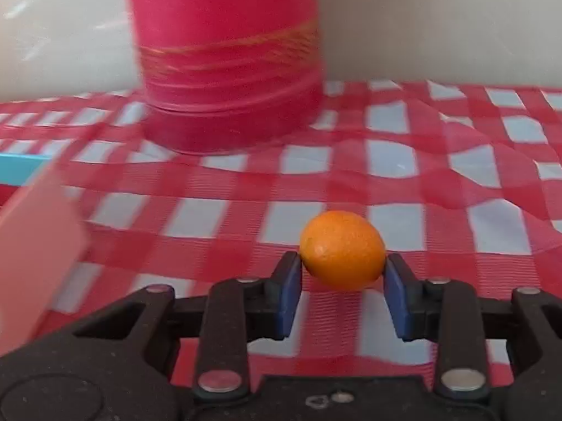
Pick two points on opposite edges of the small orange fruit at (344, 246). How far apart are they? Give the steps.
Real size ≈ 2.5 cm
Edges: (326, 284), (360, 216)
Size in pixels = √((360 - 326)² + (284 - 216)²) = 76 px
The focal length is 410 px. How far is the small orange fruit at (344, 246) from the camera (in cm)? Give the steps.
Distance from the camera = focal length × real size / size in pixels = 410 × 2.5 / 76 = 13.5 cm
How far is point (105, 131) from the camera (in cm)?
31.3
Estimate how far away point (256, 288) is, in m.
0.098
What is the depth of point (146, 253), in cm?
20.0
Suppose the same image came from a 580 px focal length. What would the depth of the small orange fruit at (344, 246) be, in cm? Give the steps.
Distance from the camera = focal length × real size / size in pixels = 580 × 2.5 / 76 = 19.1 cm
